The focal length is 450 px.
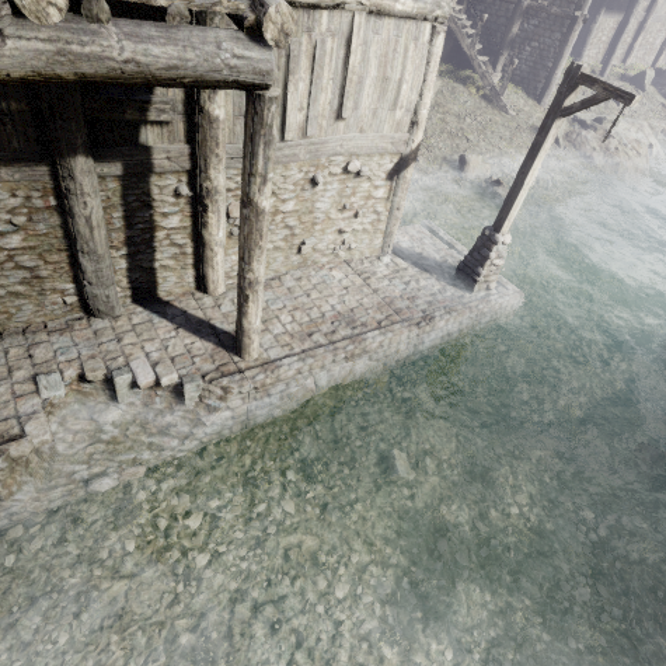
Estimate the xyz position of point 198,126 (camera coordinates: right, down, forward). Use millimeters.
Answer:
(-2147, -3282, 7314)

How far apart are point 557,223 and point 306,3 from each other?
12.6 metres

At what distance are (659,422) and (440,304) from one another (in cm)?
586

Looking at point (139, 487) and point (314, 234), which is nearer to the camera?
point (139, 487)

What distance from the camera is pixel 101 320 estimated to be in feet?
27.6

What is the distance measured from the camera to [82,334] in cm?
808

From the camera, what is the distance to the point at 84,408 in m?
7.89

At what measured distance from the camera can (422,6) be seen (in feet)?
27.1

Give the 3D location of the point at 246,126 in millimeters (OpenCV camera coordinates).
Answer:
(-1115, -2642, 5881)

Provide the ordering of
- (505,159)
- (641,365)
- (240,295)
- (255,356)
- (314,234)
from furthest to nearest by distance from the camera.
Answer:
(505,159), (641,365), (314,234), (255,356), (240,295)

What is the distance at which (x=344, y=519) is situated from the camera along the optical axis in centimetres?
767

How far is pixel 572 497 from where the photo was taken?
8.69m

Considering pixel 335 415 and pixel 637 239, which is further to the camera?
pixel 637 239

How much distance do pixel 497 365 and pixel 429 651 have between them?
654 centimetres

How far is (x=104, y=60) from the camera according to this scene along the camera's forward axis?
4.41 metres

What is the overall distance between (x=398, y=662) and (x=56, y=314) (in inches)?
316

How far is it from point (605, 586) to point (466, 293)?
22.3ft

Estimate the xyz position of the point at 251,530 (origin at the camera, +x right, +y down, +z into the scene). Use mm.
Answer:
(-1333, 3258, 7284)

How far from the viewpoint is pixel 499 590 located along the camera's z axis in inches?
283

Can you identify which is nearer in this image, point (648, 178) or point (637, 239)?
point (637, 239)

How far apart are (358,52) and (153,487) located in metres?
8.35

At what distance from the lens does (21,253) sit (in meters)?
7.23

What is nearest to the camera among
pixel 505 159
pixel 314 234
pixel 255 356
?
pixel 255 356
